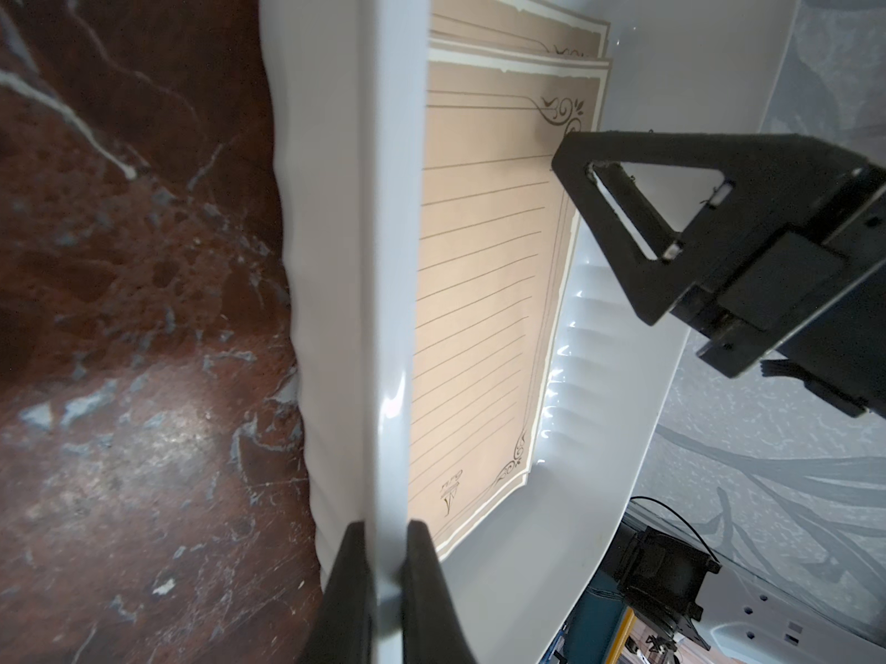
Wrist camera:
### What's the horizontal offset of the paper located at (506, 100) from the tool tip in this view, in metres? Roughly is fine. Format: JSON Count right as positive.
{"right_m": 0.05}

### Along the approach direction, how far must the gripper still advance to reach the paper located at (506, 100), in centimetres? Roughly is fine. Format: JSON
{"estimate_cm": 11}

